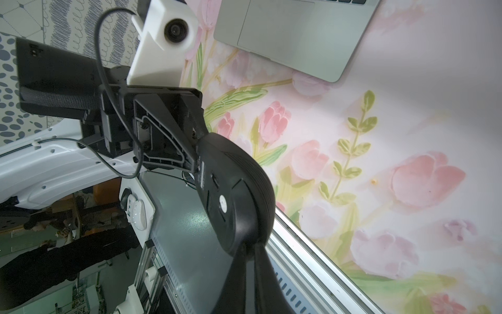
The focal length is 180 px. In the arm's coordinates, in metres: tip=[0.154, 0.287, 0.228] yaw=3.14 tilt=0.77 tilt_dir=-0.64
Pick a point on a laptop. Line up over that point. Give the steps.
Laptop: pixel (307, 34)
Going straight down, the gripper lands at: (338, 185)
Error right in the picture: about -0.045 m
Error up in the picture: about 0.220 m
Picture right, in the arm's axes = (cos(yaw), sin(yaw)) = (cos(3.14), sin(3.14)) = (-1.000, 0.002)
Picture up, in the arm's axes = (-sin(yaw), cos(yaw)) = (-0.002, -1.000)
Move = error right * picture right + error up * picture up = -0.045 * (-1.000, 0.002) + 0.220 * (-0.002, -1.000) = (0.045, -0.220) m
Goal = tip + move = (0.154, 0.287) + (0.045, -0.220) = (0.199, 0.067) m
Distance to move = sqrt(0.045^2 + (-0.220)^2) = 0.225 m
Already lined up (within 0.02 m)? 0.225 >= 0.02, so no
